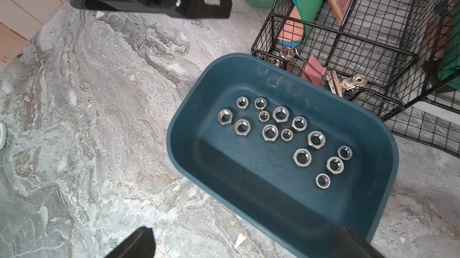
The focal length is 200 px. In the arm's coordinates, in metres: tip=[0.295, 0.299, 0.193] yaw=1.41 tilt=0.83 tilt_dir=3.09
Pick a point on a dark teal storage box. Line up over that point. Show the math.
Dark teal storage box: pixel (245, 170)
Spot straight below the gripper: (260, 220)
Error right in the picture ≈ -0.023 m
Error up in the picture ≈ 0.057 m
Picture right, in the arm's axes = (cos(yaw), sin(yaw)) = (cos(1.41), sin(1.41)) = (0.160, 0.987)
Picture up, in the arm's axes = (-sin(yaw), cos(yaw)) = (-0.987, 0.160)
Move = error right · picture right + error up · picture up = -0.023 · (0.160, 0.987) + 0.057 · (-0.987, 0.160) = (-0.060, -0.014) m
Target = tip + move = (0.295, 0.299) + (-0.060, -0.014) = (0.235, 0.285) m
Length of the move = √((-0.060)² + (-0.014)²) = 0.062 m
Lined up already (within 0.02 m)? 0.062 ≥ 0.02, so no
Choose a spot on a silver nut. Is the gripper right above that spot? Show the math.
Silver nut: pixel (316, 138)
Spot straight below the gripper: (260, 220)
Error right in the picture ≈ 0.078 m
Error up in the picture ≈ 0.098 m
Picture right, in the arm's axes = (cos(yaw), sin(yaw)) = (cos(1.41), sin(1.41)) = (0.160, 0.987)
Picture up, in the arm's axes = (-sin(yaw), cos(yaw)) = (-0.987, 0.160)
Move = error right · picture right + error up · picture up = 0.078 · (0.160, 0.987) + 0.098 · (-0.987, 0.160) = (-0.084, 0.093) m
Target = tip + move = (0.295, 0.299) + (-0.084, 0.093) = (0.211, 0.392) m
Length of the move = √((-0.084)² + 0.093²) = 0.125 m
Lined up (within 0.02 m)? 0.125 ≥ 0.02, so no
